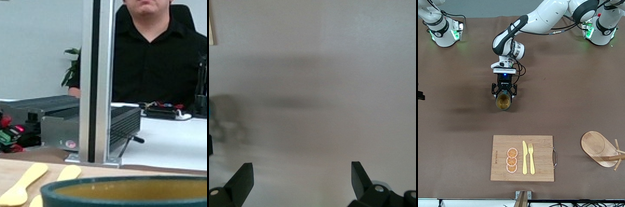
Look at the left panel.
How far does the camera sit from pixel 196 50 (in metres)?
1.454

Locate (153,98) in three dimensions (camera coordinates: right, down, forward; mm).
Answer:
(174, -16, 1449)

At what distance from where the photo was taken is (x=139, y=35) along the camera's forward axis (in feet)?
4.890

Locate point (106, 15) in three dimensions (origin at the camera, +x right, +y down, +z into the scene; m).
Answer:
(0.006, -0.116, 0.591)

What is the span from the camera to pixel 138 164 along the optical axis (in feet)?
2.125

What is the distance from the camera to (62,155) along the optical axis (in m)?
0.634

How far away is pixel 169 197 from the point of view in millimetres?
164

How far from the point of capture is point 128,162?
2.262 ft

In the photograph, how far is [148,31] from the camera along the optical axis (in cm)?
148.5

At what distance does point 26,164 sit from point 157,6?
1025mm

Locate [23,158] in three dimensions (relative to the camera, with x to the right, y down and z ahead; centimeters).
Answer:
(-11.3, 8.1, 62.6)

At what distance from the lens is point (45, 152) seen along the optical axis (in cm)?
65.0

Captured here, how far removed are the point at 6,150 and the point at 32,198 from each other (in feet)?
1.041

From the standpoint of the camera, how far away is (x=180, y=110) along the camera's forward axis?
120.9 cm
